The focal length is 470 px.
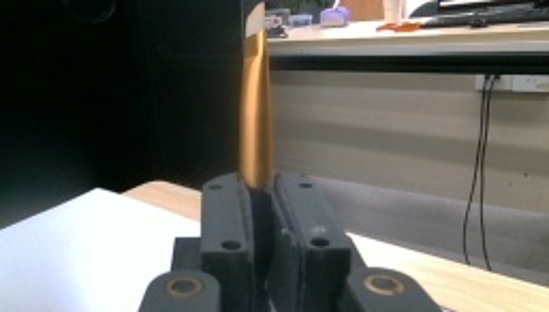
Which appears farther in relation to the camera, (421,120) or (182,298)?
(421,120)

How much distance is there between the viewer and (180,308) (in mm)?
60

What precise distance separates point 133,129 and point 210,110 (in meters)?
0.372

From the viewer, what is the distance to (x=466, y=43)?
1.198 meters

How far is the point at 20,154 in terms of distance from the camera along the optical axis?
130.9cm

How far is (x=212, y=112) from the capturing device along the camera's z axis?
1466 millimetres

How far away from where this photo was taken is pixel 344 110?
161.1 centimetres

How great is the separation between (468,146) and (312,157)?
53.5 centimetres

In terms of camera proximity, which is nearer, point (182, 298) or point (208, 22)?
point (182, 298)

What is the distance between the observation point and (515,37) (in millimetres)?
1211

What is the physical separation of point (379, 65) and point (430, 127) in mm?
433

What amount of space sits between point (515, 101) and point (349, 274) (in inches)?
54.57

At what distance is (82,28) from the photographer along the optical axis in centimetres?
149.4

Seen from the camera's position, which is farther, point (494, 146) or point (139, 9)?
point (139, 9)

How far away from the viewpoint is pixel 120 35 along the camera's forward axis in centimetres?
159.4

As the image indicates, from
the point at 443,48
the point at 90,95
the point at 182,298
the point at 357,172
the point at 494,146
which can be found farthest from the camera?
the point at 357,172

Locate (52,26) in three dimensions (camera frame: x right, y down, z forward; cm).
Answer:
(-69.5, -40.6, 139.8)

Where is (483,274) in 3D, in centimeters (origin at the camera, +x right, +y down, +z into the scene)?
(18.7, 10.8, 43.6)

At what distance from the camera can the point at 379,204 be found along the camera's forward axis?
1.859m

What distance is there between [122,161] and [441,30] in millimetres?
1109

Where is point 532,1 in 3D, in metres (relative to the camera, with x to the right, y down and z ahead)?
(0.765, -0.460, 1.524)

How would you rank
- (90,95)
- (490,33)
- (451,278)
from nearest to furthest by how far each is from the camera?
(451,278)
(490,33)
(90,95)

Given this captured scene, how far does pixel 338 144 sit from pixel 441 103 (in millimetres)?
374
